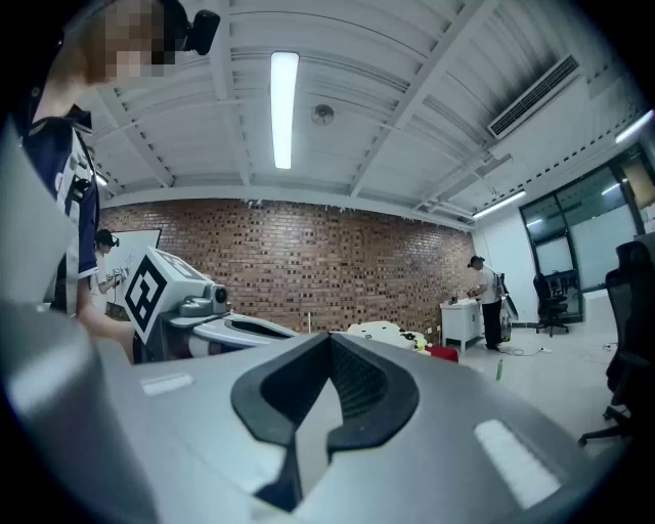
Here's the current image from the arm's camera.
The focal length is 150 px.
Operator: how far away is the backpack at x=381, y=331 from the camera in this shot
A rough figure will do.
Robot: I'd say 97 cm.
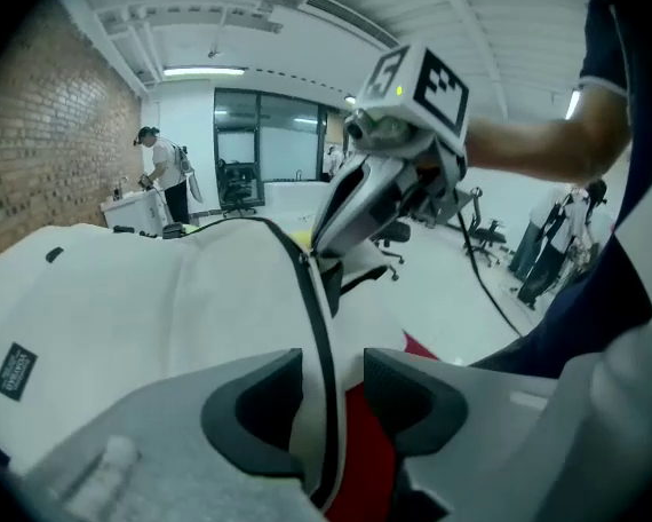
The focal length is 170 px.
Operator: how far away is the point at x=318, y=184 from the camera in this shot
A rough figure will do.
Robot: I'd say 347 cm.
